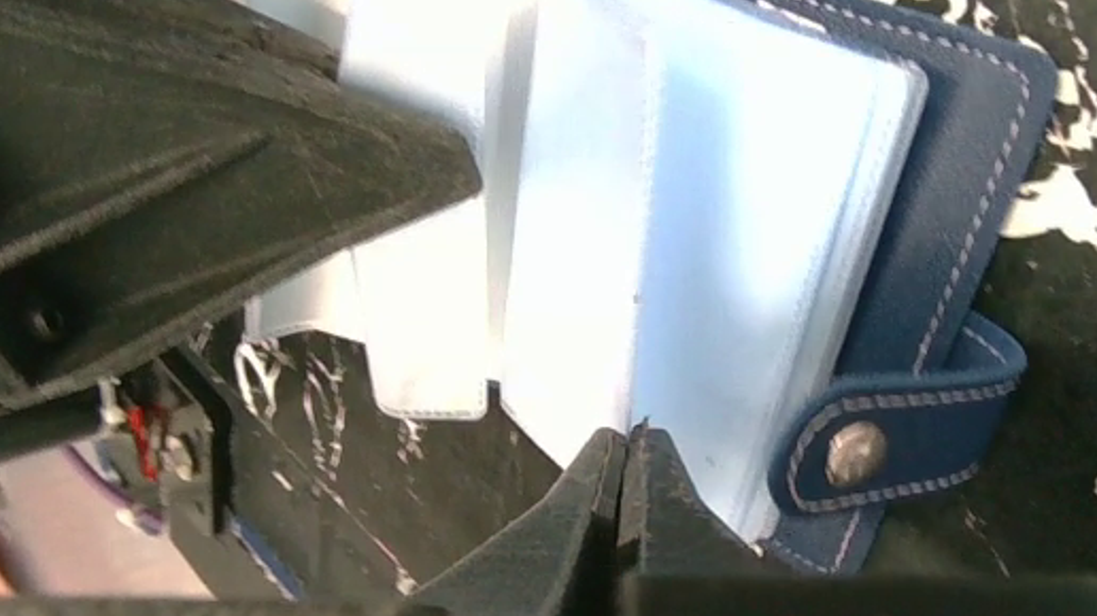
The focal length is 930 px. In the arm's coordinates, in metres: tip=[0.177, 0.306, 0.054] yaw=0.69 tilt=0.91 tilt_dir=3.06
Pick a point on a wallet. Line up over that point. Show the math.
Wallet: at (755, 139)
Spot straight below the gripper: (705, 413)
Offset right in the image ≈ 0.009 m
Offset up in the image ≈ 0.048 m
Image right, in the arm's axes = (cos(yaw), sin(yaw)) = (cos(0.69), sin(0.69)) = (0.771, 0.637)
Image up, in the arm's axes = (-sin(yaw), cos(yaw)) = (-0.637, 0.771)
Move = offset right · image right + offset up · image up = 0.009 · (0.771, 0.637) + 0.048 · (-0.637, 0.771) = (-0.024, 0.043) m
New position = tip + move = (0.177, 0.306) + (-0.024, 0.043) = (0.153, 0.349) m
Distance to move = √((-0.024)² + 0.043²) = 0.049 m
Lined up to begin with (within 0.02 m)? 0.049 ≥ 0.02, so no
